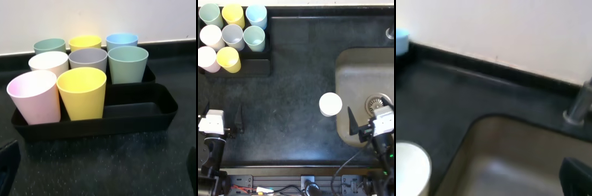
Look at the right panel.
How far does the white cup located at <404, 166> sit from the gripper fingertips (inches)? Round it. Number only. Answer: 5
